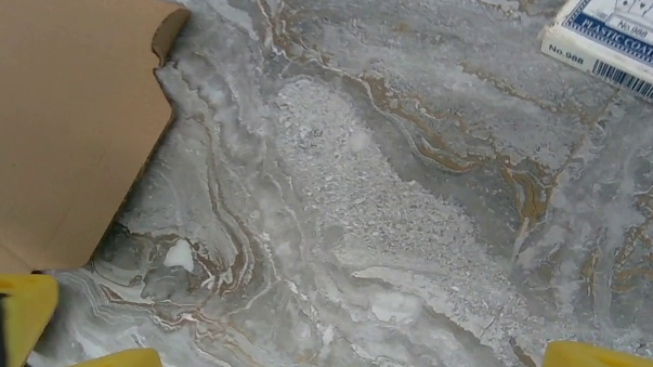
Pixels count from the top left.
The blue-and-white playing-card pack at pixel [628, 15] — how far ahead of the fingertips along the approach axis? 143 mm
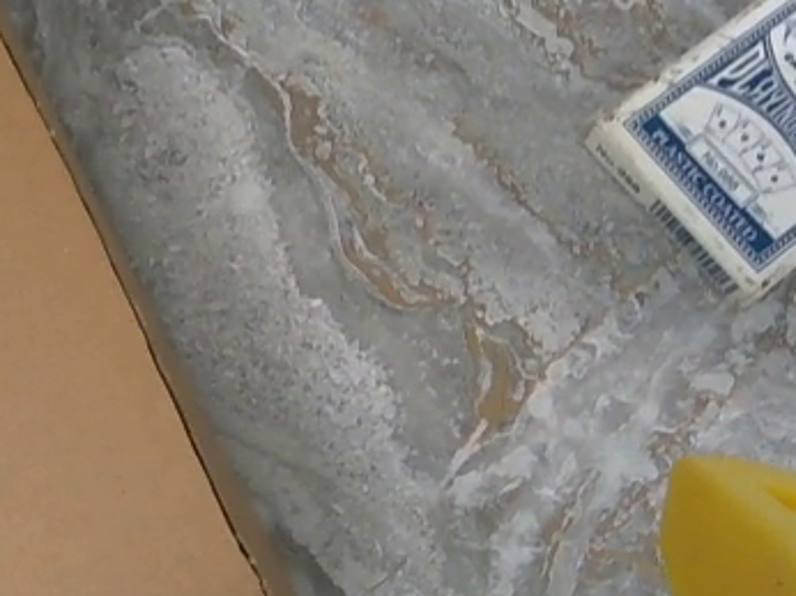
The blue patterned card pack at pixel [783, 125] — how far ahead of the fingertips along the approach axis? 169 mm
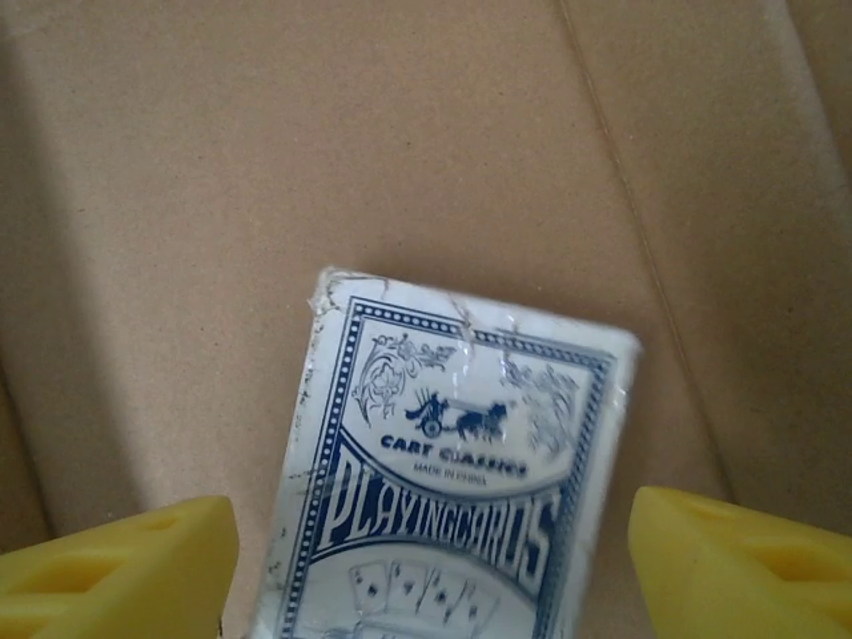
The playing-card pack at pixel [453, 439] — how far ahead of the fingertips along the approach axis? 12 mm
